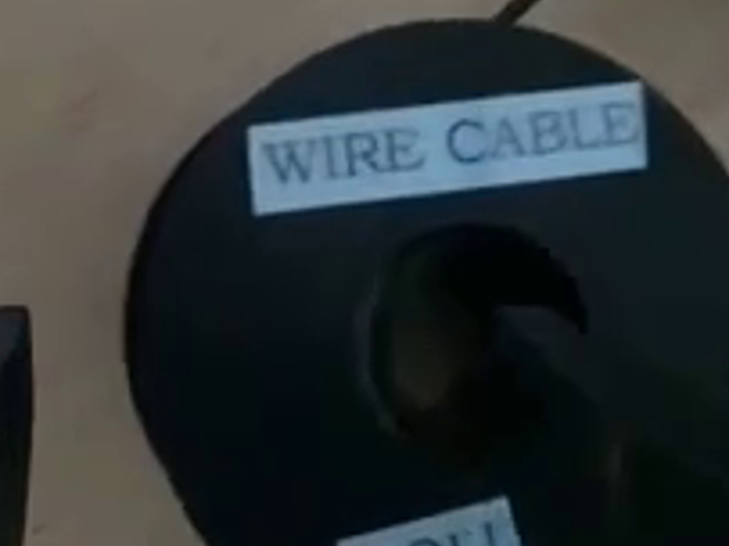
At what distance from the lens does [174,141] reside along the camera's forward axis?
14.8 cm

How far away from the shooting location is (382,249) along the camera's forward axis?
12.0cm

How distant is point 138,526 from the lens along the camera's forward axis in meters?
0.149

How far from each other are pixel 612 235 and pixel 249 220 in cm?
3.8

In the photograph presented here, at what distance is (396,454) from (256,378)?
0.63 inches

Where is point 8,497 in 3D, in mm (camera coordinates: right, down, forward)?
(-29, 18, 93)

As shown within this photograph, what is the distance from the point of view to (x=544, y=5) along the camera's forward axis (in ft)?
0.527

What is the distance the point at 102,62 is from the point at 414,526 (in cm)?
6.9

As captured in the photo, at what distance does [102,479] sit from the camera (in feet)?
0.484

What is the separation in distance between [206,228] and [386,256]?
0.060 ft

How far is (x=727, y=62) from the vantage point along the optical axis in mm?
168

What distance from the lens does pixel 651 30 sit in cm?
16.5

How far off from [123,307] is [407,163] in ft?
0.152

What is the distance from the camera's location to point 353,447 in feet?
0.394

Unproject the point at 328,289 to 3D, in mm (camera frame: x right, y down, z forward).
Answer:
(-4, 2, 119)

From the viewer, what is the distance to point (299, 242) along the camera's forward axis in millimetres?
119

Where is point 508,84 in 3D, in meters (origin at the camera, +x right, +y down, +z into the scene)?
(0.014, -0.020, 0.124)
